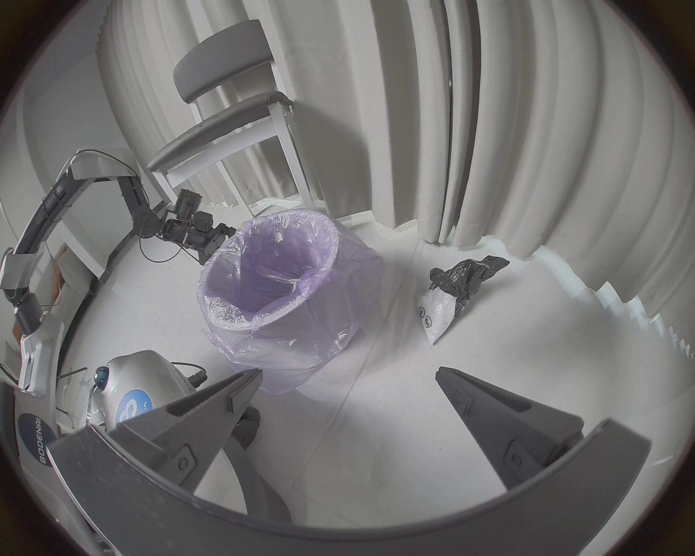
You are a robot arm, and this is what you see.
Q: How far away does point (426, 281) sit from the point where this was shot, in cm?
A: 45.5 cm
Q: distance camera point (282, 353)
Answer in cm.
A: 20.8 cm
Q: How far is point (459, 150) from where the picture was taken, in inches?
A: 11.4 in
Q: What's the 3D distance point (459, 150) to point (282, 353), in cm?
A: 46.1 cm
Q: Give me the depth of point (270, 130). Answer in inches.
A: 12.8 in
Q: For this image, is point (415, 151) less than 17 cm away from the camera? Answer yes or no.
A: No
